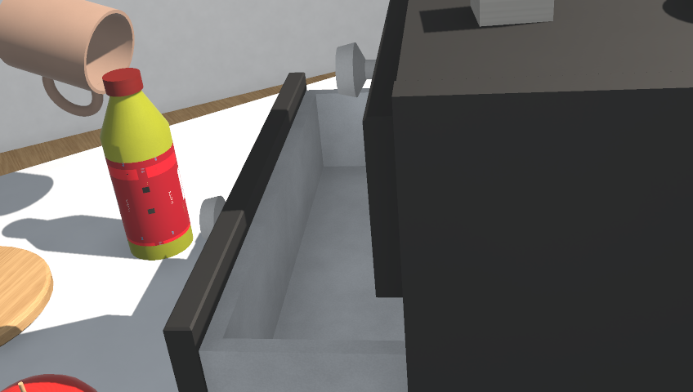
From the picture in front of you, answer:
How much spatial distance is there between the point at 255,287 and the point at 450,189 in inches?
6.30

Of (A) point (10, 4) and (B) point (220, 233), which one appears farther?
(A) point (10, 4)

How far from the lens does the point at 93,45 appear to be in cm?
69.8

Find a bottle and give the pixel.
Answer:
[144, 170]

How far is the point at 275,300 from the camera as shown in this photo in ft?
1.336

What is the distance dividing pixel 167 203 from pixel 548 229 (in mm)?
461

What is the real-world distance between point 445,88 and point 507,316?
0.083 meters

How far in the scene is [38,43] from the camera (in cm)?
63.2

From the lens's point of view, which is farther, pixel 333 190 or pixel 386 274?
pixel 333 190

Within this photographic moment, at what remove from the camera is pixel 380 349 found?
299 millimetres

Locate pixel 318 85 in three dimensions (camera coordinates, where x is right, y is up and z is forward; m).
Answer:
(-0.037, 0.145, 0.992)

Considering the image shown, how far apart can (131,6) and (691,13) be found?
2.761m

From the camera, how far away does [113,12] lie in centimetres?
64.2

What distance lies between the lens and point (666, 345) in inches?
9.97

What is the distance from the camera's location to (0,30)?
639 millimetres

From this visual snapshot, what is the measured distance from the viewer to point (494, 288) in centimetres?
25.0

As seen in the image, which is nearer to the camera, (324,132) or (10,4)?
(324,132)

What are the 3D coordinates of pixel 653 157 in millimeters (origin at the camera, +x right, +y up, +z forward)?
(89, 11, 220)

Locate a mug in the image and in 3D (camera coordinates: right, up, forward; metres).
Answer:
[64,45], at (-0.234, 0.125, 0.625)
